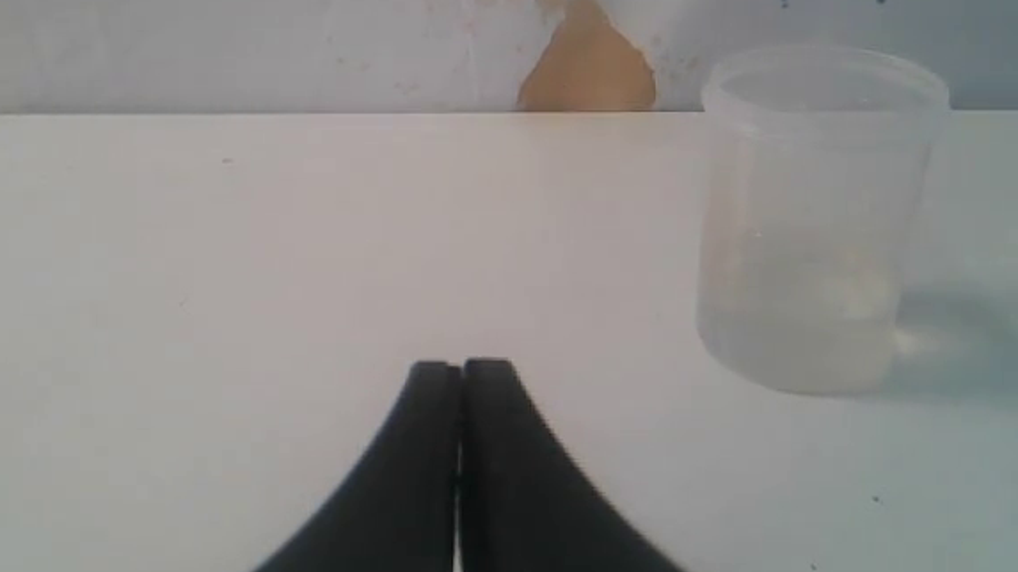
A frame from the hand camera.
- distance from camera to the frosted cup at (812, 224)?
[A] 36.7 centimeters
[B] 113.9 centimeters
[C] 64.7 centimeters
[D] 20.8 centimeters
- A
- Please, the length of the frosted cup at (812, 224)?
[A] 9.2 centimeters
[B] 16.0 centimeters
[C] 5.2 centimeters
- B
